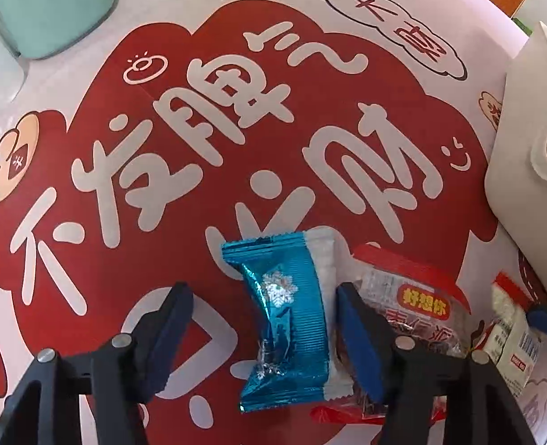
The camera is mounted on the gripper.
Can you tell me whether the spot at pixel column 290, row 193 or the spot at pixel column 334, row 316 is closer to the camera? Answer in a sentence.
Looking at the spot at pixel column 290, row 193 and the spot at pixel column 334, row 316, the camera sits closer to the spot at pixel column 334, row 316.

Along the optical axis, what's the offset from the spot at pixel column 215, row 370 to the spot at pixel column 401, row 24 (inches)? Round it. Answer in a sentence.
Depth-wise, the spot at pixel column 401, row 24 exceeds the spot at pixel column 215, row 370 by 3in.

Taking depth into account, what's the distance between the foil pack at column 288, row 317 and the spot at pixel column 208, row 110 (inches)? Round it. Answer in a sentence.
The direct distance between the foil pack at column 288, row 317 and the spot at pixel column 208, row 110 works out to 5in.

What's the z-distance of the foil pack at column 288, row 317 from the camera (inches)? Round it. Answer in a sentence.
The depth of the foil pack at column 288, row 317 is 4in.

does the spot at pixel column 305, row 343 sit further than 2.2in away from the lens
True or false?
True.

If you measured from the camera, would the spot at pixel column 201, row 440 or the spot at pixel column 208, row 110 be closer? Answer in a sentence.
Looking at the spot at pixel column 201, row 440 and the spot at pixel column 208, row 110, what sits nearer the lens is the spot at pixel column 201, row 440.

